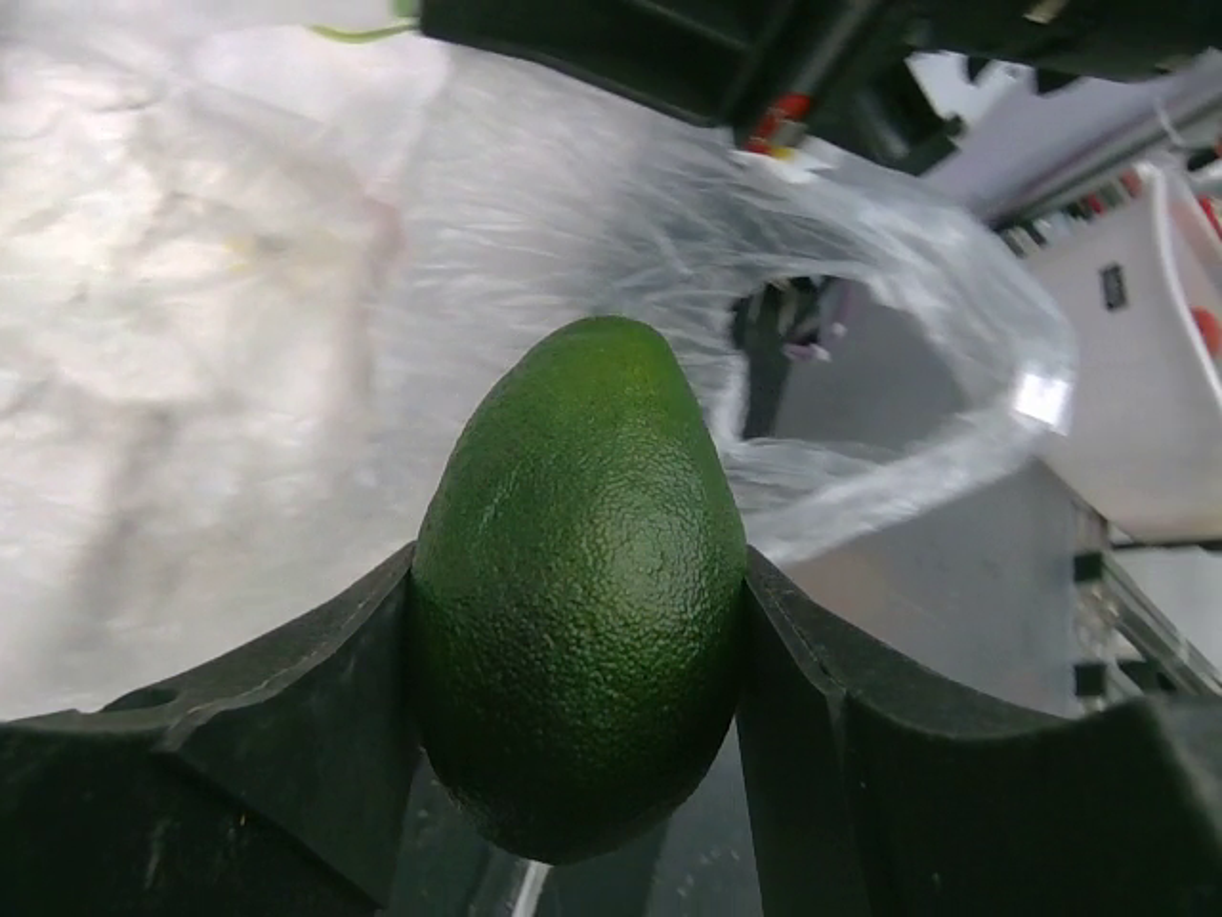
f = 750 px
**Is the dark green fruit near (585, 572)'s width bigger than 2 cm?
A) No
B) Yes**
B

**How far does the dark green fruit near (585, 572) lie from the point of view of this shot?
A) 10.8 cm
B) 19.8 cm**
A

